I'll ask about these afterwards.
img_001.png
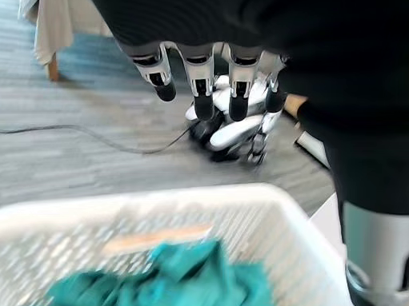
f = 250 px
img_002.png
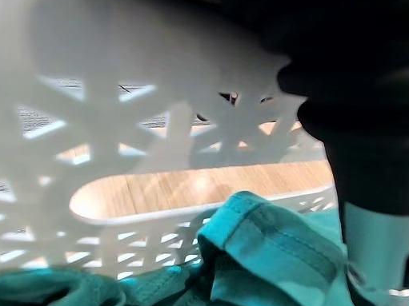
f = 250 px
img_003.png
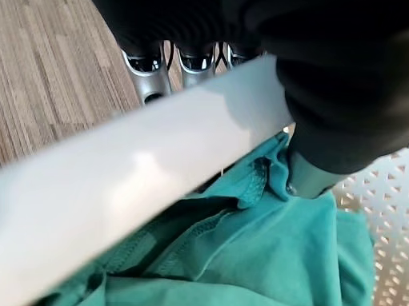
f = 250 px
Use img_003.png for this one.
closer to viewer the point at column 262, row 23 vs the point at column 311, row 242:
the point at column 262, row 23
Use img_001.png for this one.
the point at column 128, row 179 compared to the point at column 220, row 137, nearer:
the point at column 128, row 179
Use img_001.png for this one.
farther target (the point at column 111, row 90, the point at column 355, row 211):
the point at column 111, row 90
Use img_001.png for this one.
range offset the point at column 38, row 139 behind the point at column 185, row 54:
82.8 cm
